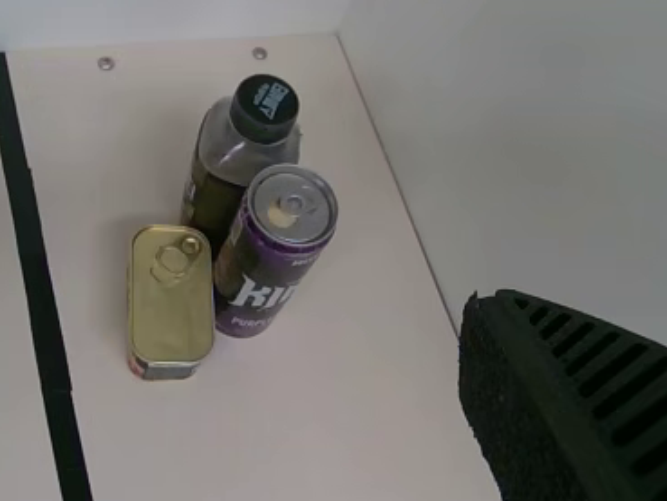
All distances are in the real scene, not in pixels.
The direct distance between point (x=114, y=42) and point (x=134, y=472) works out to 36 centimeters.
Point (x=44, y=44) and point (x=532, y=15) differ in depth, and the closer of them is point (x=532, y=15).
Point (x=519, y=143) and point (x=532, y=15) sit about 8 centimeters from each other.
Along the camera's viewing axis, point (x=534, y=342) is 10 centimeters out.
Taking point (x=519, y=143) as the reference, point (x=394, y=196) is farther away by 13 centimeters.
